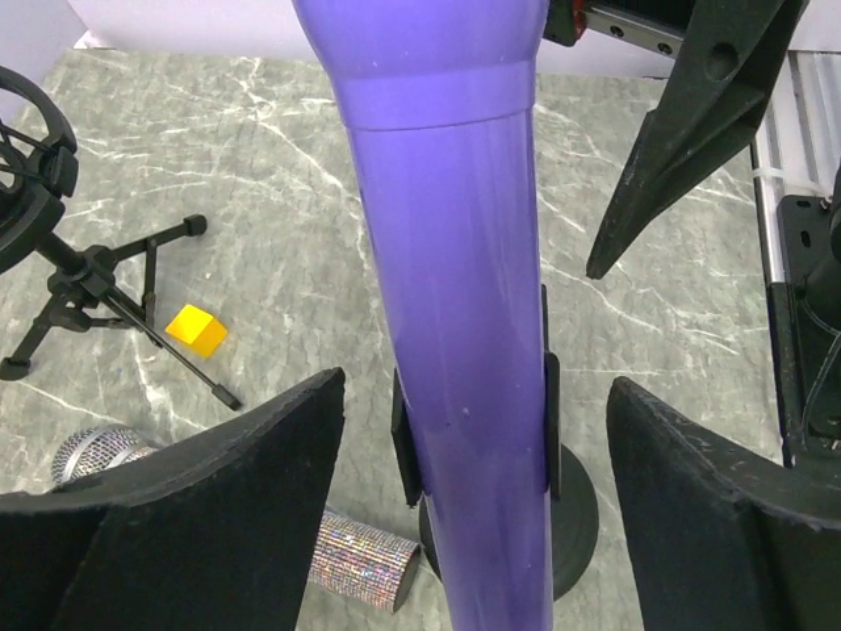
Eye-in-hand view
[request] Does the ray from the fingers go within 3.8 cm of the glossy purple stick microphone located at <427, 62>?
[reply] No.
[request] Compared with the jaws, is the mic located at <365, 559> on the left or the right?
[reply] Left.
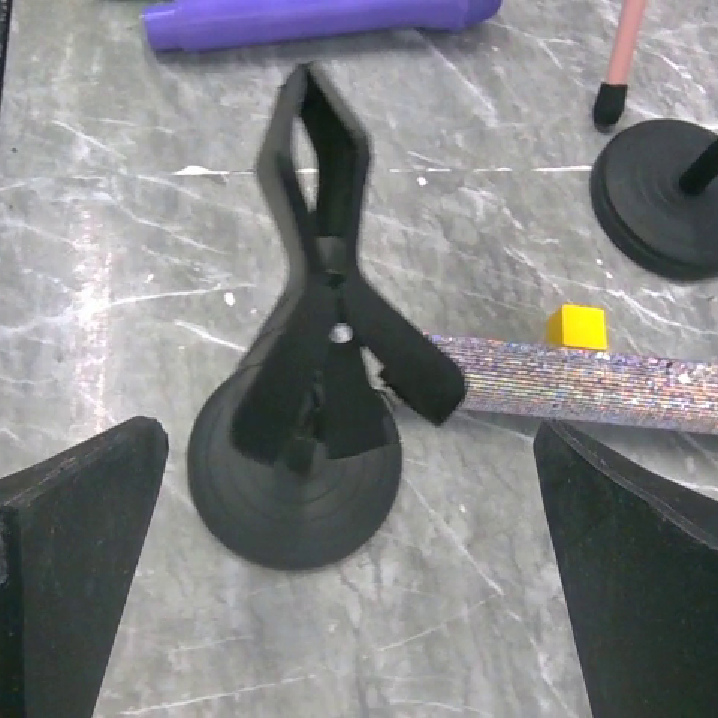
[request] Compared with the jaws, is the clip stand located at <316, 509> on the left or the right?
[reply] Left.
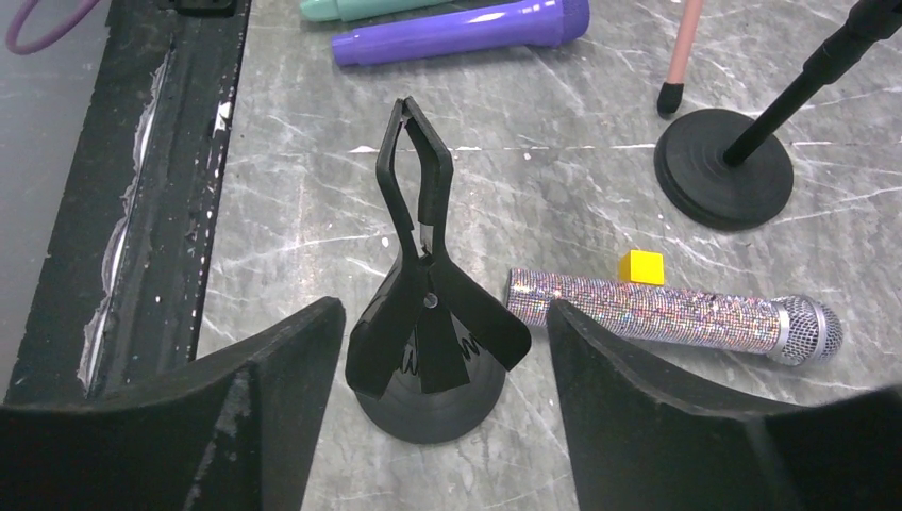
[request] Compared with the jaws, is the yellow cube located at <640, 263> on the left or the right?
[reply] Right.
